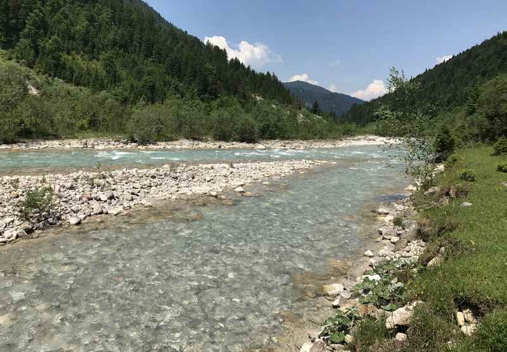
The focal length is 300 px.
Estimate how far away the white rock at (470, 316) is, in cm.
566.8
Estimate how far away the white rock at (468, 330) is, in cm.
530.5
